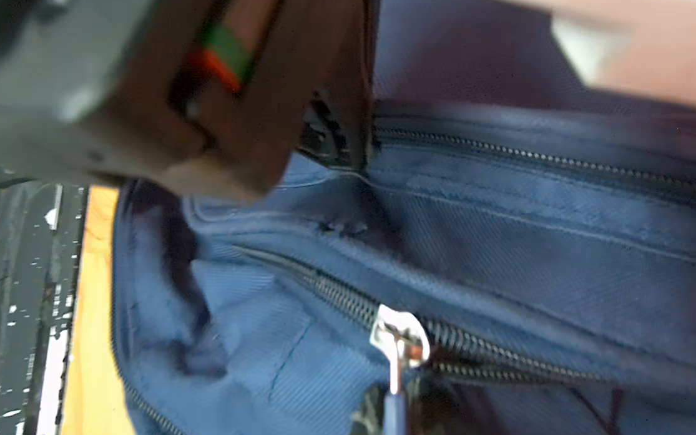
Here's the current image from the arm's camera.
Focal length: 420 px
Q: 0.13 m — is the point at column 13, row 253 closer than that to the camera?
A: no
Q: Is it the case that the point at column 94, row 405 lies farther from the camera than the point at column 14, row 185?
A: no
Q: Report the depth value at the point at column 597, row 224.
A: approx. 0.107 m
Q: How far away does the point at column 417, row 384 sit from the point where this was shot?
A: approx. 0.114 m
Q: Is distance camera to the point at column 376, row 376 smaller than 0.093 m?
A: no
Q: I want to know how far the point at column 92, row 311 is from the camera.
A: approx. 0.287 m
